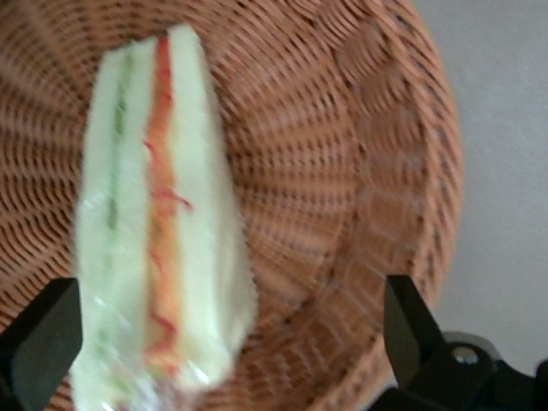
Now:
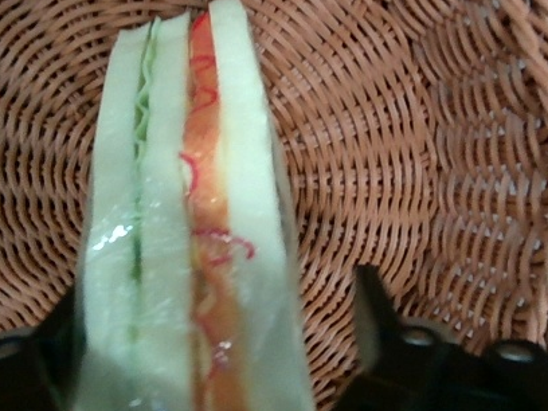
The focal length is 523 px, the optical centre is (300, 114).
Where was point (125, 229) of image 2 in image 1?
[106, 193]
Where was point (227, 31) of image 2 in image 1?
[181, 52]
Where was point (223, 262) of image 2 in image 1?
[170, 214]
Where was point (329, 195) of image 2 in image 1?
[271, 172]
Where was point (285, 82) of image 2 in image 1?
[235, 86]
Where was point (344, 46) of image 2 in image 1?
[279, 56]
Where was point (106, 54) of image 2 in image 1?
[97, 68]
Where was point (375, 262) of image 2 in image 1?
[312, 223]
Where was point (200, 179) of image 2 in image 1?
[157, 159]
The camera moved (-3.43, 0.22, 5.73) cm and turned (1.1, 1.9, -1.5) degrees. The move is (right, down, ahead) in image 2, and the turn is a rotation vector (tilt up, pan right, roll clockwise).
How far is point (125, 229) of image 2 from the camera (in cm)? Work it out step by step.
Same point in image 1: (106, 193)
Lens distortion: small
Corrected for the turn = (106, 193) rotated by (-1.1, -1.9, 1.5) degrees = (83, 199)
Shift in x = 83 - 125 = -42 px
Pixels from centre = 83 - 300 = -217 px
Depth = (focal length * move right - pixels from centre * move ahead) / shift = (523 * (-3.43) - (-217) * 5.73) / (-42) = (-1793.89 - (-1243.41)) / (-42) = -550.48 / (-42) = 13.1 cm
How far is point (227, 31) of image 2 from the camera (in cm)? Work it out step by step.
Same point in image 1: (181, 52)
Lens distortion: small
Corrected for the turn = (181, 52) rotated by (-1.1, -1.9, 1.5) degrees = (164, 58)
Shift in x = 164 - 227 = -63 px
Pixels from centre = 164 - 300 = -136 px
Depth = (focal length * move right - pixels from centre * move ahead) / shift = (523 * (-3.43) - (-136) * 5.73) / (-63) = (-1793.89 - (-779.28)) / (-63) = -1014.61 / (-63) = 16.1 cm
